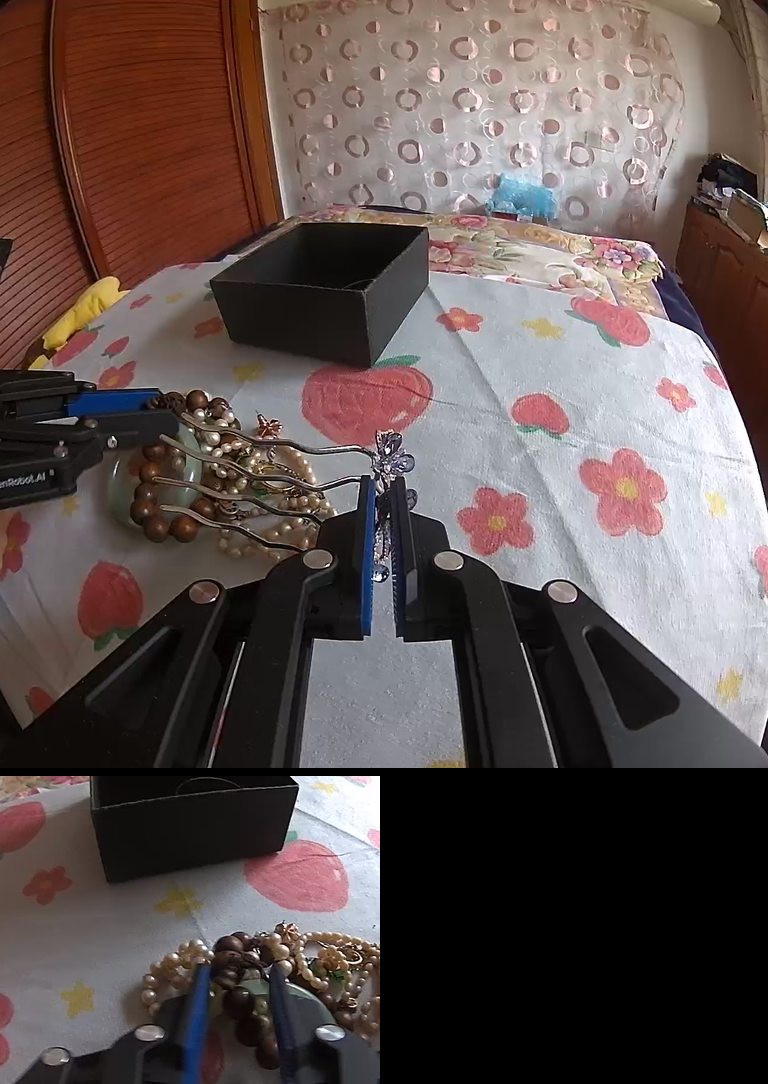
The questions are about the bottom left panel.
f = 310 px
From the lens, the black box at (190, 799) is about 0.161 m away.
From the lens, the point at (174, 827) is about 0.174 m away.
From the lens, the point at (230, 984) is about 0.123 m away.
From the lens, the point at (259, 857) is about 0.215 m away.
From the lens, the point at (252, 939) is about 0.148 m away.
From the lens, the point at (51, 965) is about 0.164 m away.
